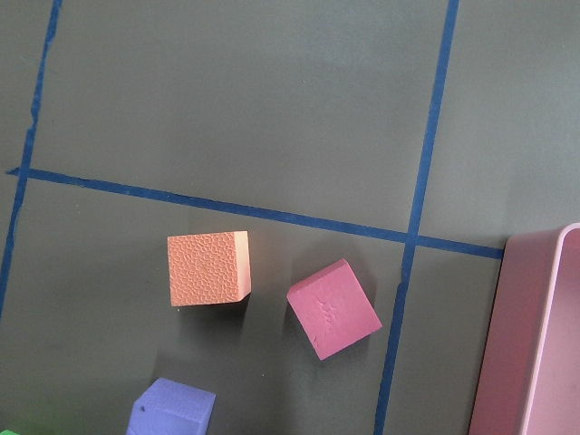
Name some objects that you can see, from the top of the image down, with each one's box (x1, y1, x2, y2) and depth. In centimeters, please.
- pink plastic bin: [469, 224, 580, 435], 30.4 cm
- orange cube: [168, 231, 251, 306], 35.8 cm
- pink cube: [287, 259, 382, 360], 35.3 cm
- purple cube: [127, 378, 216, 435], 36.8 cm

